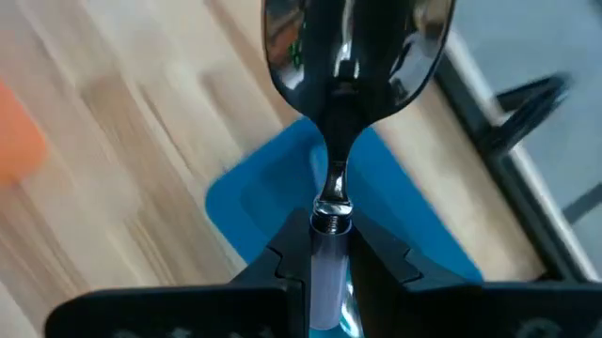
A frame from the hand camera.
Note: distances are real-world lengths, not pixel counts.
> How far does the spot at <437, 140> sit from the spot at <203, 264>? Round it. Don't use digits.
twenty-five centimetres
> What's the camera's distance to the spot at <294, 238>? Round it. Don't use digits.
eight centimetres
> What's the distance to the spot at <92, 146> from the camera position? Round it. Don't use digits.
twenty-six centimetres
> What is the distance between the camera and the spot at <203, 264>? Round it. Don't use digits.
twenty-seven centimetres
> Please tell me the depth of the spot at <25, 187> as seen from the camera. Round it. Don't use digits.
twenty-five centimetres
> Along the viewing direction, how far away is the spot at <287, 165>? Round it. Don't use digits.
twenty-eight centimetres
